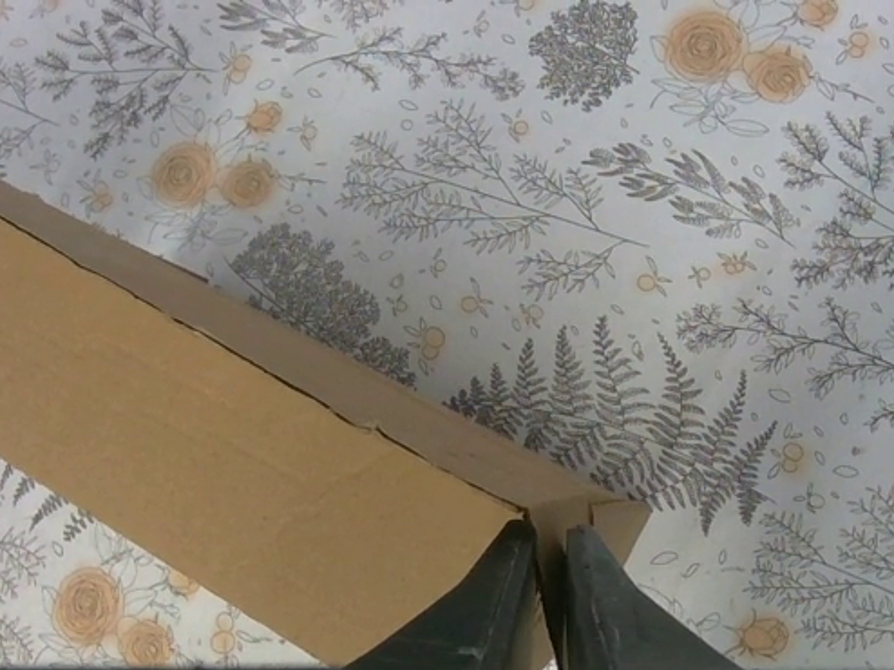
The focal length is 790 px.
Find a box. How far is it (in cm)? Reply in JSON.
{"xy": [277, 469], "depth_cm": 19.7}
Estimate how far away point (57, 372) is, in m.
0.21
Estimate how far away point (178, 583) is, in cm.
39.7
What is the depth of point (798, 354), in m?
0.36
